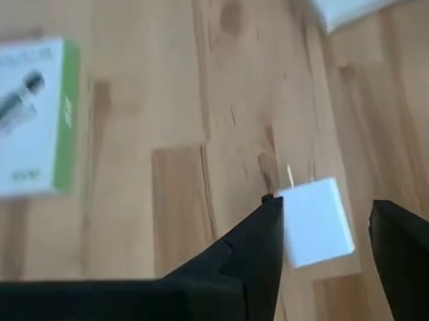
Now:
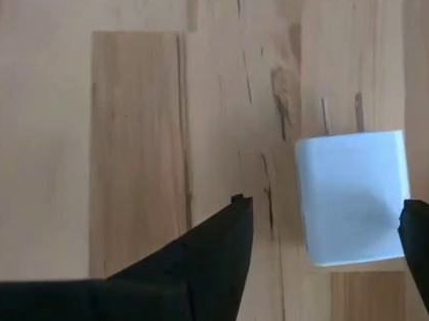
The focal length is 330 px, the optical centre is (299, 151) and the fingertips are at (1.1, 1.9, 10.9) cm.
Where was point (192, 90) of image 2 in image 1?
[211, 175]
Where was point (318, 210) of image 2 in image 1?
[294, 231]
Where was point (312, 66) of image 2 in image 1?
[281, 149]
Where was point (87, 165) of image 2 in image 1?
[151, 227]
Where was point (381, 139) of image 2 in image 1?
[322, 184]
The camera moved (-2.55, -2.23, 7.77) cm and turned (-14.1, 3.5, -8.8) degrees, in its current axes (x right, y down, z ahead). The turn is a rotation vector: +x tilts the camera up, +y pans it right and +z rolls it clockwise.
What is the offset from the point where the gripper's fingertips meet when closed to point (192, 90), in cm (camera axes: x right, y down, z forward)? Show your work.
Same point in image 1: (211, 175)
Lens distortion: small
Corrected for the turn = (211, 175) rotated by (14.1, -3.5, 8.8) degrees = (191, 77)
Disparity in y = 77 − 90 = -13 px
Pixels from centre = 77 − 151 = -74 px
Depth = (focal length × move down − pixels from centre × move ahead) / disparity = (330 × (-2.23) − (-74) × 7.77) / (-13) = (-735.9 − (-574.98)) / (-13) = -160.92 / (-13) = 12.4 cm
Right of the camera = (x − centre x) × depth / focal length = (192 − 299) × 12.4 / 330 = -4.0 cm
Down from the camera = (y − centre y) × depth / focal length = (90 − 151) × 12.4 / 330 = -2.3 cm
Offset = (right, down, depth) − fingertips = (-4.0, -2.3, 12.4) − (1.1, 1.9, 10.9) = (-5.1, -4.2, 1.5) cm
Is that point where the fingertips would close? no
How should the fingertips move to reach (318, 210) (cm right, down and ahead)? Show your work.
Same point in image 1: (294, 231)
Lens distortion: small
Corrected for the turn = (294, 231) rotated by (14.1, -3.5, 8.8) degrees = (268, 146)
Disparity in y = 146 − 210 = -64 px
Pixels from centre = 146 − 151 = -5 px
Depth = (focal length × move down − pixels from centre × move ahead) / disparity = (330 × (-2.23) − (-5) × 7.77) / (-64) = (-735.9 − (-38.85)) / (-64) = -697.05 / (-64) = 10.9 cm
Right of the camera = (x − centre x) × depth / focal length = (318 − 299) × 10.9 / 330 = 0.6 cm
Down from the camera = (y − centre y) × depth / focal length = (210 − 151) × 10.9 / 330 = 1.9 cm
Offset = (right, down, depth) − fingertips = (0.6, 1.9, 10.9) − (1.1, 1.9, 10.9) = (-0.5, 0.0, 0.0) cm
Is that point where the fingertips would close? yes
